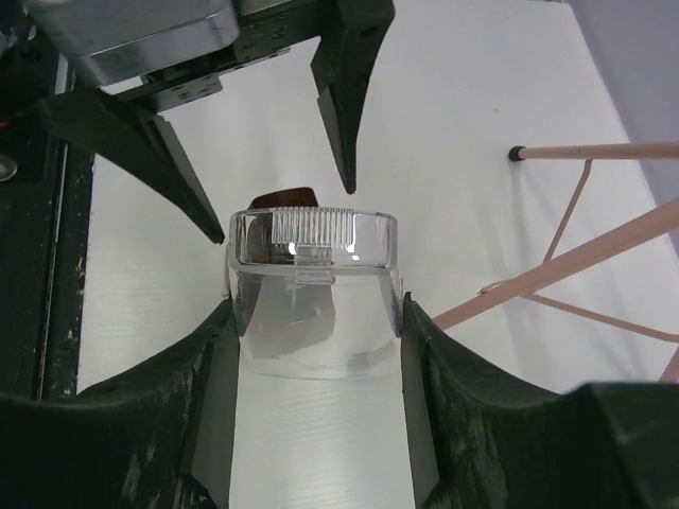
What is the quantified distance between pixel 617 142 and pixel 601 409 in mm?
701

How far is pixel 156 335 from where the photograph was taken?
0.393m

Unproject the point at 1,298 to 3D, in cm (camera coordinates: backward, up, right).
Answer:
(-37.9, -3.8, -31.4)

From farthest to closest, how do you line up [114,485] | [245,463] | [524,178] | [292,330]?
[524,178] > [245,463] > [292,330] > [114,485]

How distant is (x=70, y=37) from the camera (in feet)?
0.300

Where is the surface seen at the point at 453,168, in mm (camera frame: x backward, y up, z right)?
(-527, 112, 141)

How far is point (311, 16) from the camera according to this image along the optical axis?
0.533ft

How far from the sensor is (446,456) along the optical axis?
82 mm

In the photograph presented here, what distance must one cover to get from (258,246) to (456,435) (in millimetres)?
74

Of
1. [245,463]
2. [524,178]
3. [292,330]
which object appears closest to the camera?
[292,330]

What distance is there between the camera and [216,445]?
0.103 metres

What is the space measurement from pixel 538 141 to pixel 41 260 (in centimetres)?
60.9

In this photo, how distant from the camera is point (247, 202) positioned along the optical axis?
0.458 m

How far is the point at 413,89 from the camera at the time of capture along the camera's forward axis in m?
0.559

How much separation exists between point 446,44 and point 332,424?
538 millimetres

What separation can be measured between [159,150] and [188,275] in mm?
257

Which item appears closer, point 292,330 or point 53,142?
point 292,330

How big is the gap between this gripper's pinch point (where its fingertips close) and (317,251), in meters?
0.036

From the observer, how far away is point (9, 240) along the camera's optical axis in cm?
39.8

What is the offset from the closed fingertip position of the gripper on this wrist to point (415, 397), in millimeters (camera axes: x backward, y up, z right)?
(37, -18, 26)

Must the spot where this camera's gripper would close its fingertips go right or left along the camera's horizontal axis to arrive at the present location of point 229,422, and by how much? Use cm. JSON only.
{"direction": "left", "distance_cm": 2.5}

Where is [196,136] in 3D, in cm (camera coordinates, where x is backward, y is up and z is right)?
(-47.3, 13.8, -16.6)

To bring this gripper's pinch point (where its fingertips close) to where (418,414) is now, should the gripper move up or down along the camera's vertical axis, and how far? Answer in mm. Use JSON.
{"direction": "down", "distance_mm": 22}

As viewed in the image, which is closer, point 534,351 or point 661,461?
point 661,461

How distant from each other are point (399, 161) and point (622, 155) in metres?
0.238

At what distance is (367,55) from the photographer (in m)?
0.176

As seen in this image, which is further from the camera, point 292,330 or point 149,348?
point 149,348
